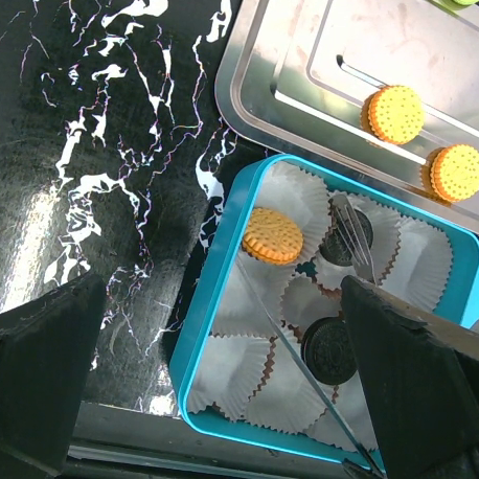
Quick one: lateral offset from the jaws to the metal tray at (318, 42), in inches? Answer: Approximately 2.7 in right.
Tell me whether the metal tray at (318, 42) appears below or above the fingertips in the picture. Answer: In the picture, the metal tray at (318, 42) is above the fingertips.
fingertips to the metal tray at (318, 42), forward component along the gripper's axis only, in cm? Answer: 23.7 cm ahead.
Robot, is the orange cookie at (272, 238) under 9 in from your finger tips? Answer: Yes
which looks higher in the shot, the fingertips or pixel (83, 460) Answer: In the shot, the fingertips appear higher than pixel (83, 460).
